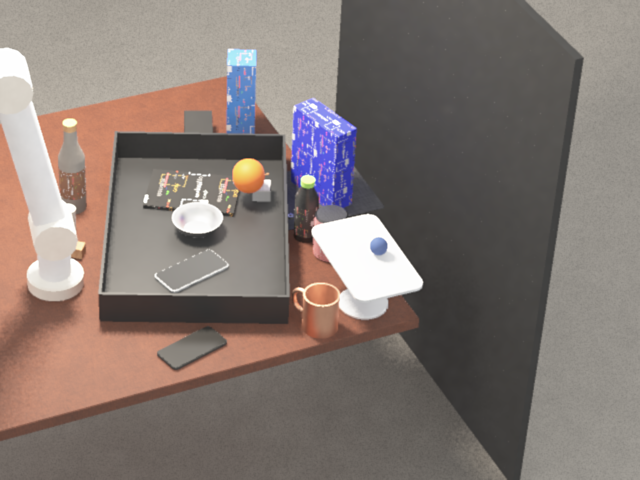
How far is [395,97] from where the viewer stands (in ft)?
15.093

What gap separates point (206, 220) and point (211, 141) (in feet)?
0.826

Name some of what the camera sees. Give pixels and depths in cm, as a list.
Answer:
- ball (378,246): 394.4 cm
- phone (191,348): 389.8 cm

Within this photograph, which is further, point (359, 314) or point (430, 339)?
point (430, 339)

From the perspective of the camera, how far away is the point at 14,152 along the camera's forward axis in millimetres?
3795

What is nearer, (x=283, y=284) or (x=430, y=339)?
(x=283, y=284)

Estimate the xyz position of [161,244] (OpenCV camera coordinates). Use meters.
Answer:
(-0.353, 0.010, 4.178)

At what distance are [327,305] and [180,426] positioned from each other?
85.8cm

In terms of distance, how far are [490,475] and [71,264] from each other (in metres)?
1.175

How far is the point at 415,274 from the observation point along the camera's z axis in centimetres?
392.5

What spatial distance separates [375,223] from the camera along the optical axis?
4.059 meters

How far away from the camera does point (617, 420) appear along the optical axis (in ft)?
15.401

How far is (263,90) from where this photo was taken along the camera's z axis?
581.1cm

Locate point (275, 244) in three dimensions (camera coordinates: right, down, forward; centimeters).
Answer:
(-10.0, 1.0, 419.6)

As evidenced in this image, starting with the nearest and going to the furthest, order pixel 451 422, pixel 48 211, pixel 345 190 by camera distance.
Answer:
pixel 48 211, pixel 345 190, pixel 451 422

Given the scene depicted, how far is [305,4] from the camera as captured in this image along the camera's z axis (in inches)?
245.32

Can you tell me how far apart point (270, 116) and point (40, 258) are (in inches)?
71.71

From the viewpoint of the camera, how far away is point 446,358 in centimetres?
467.8
